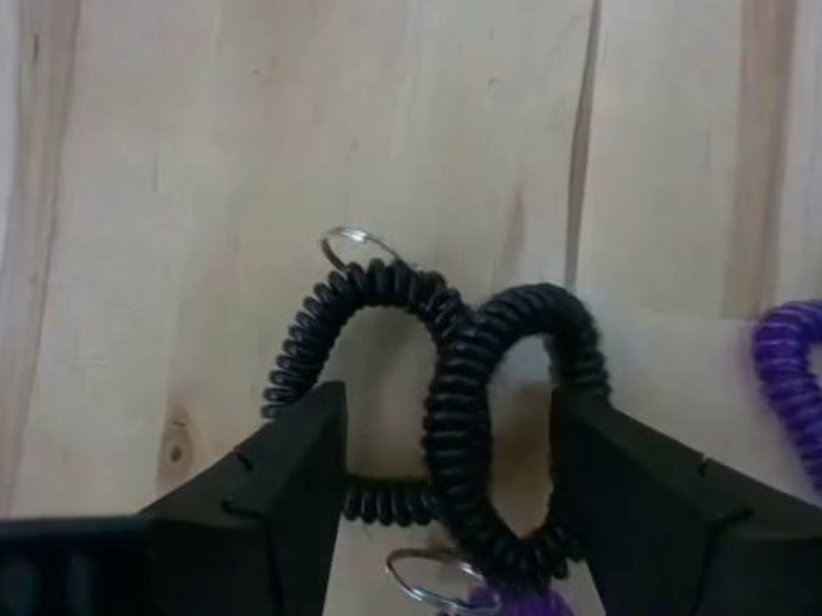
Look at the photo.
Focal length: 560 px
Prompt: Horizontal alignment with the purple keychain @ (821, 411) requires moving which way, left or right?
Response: Right

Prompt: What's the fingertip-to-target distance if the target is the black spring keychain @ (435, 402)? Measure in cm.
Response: About 0.4 centimetres

